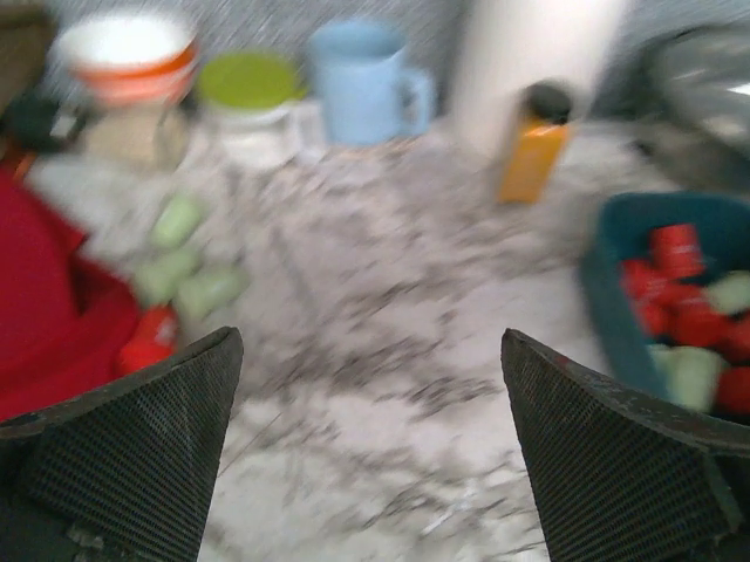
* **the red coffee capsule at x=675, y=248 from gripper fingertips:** 34 centimetres
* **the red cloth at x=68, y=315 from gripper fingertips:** 23 centimetres
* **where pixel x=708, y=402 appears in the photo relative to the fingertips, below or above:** below
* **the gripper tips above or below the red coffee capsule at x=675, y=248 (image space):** below
